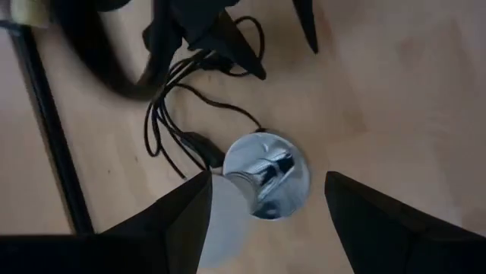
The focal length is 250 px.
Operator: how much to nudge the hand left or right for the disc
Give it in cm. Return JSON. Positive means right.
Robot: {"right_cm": 1.3}
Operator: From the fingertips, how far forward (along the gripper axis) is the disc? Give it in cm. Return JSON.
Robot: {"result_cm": 13.1}
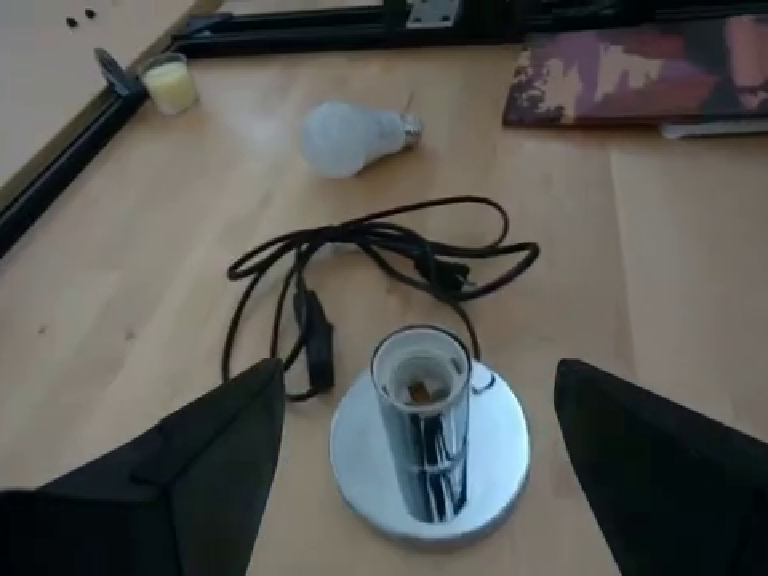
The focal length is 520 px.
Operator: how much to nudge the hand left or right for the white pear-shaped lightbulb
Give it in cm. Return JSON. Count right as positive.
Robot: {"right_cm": -2.5}
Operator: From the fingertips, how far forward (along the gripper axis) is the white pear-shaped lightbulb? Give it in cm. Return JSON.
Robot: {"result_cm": 30.7}
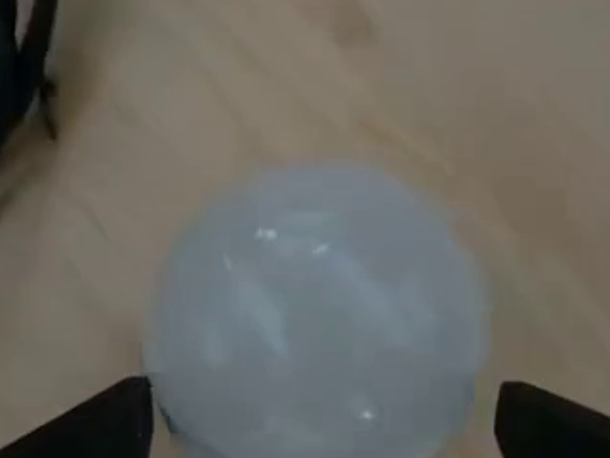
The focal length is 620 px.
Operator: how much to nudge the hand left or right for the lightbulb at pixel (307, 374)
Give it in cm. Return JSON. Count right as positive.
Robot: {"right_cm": -0.3}
